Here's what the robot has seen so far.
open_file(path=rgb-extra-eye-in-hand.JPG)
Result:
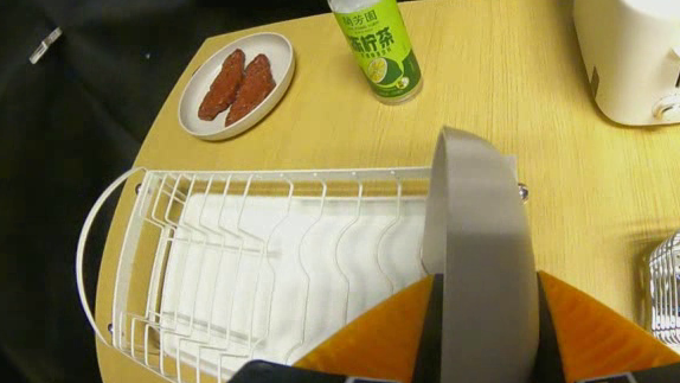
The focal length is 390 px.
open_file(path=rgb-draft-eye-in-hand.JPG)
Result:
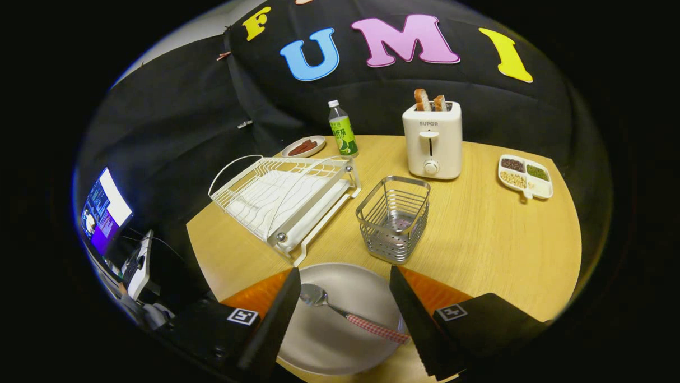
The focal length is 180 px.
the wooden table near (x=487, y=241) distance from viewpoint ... 198mm
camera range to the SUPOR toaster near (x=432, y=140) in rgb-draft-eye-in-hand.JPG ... 299mm
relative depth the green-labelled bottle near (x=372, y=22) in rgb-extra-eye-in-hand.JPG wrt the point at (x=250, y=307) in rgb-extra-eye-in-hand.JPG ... -50mm
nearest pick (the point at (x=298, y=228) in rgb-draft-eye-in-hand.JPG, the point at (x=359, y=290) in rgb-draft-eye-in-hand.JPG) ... the point at (x=359, y=290) in rgb-draft-eye-in-hand.JPG
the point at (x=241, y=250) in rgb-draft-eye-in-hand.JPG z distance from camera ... 350mm
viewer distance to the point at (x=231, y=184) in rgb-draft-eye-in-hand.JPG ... 538mm
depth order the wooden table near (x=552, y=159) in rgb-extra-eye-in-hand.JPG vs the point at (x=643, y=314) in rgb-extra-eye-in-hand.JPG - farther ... the wooden table near (x=552, y=159) in rgb-extra-eye-in-hand.JPG
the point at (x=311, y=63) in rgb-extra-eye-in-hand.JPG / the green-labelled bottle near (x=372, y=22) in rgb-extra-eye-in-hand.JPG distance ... 211mm
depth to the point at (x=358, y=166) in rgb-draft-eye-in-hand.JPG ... 499mm
